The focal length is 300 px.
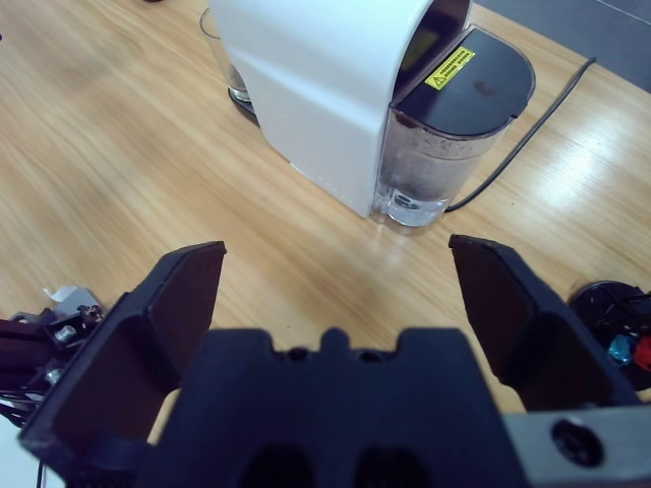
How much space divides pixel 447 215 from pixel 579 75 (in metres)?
0.304

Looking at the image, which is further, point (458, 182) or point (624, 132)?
point (624, 132)

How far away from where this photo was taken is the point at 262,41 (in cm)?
24.2

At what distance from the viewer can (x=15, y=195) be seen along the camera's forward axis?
39.6 centimetres

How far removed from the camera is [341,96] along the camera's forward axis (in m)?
0.227

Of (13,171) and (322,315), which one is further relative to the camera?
(13,171)

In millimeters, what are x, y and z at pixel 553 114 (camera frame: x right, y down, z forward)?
(299, -196, 407)

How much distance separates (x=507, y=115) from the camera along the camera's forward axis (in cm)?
19.8

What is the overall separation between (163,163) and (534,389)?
459 mm

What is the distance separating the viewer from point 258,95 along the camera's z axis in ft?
1.022

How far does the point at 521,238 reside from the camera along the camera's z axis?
0.350 m

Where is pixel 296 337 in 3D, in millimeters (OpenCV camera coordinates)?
(-40, 84, 322)

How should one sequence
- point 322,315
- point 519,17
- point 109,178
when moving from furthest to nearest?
point 519,17 > point 109,178 > point 322,315

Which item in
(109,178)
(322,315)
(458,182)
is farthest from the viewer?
(109,178)

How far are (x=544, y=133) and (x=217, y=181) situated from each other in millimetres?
435

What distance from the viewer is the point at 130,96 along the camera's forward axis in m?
0.447

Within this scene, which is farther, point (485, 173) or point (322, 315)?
point (485, 173)

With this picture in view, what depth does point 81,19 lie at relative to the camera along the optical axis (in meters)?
0.518

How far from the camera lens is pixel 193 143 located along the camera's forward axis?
16.25 inches

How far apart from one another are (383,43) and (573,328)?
18.5cm

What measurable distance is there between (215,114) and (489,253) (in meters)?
0.448

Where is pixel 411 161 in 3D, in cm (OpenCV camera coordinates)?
(6.0, -7.5, 23.4)

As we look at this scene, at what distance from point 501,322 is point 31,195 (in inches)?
22.01
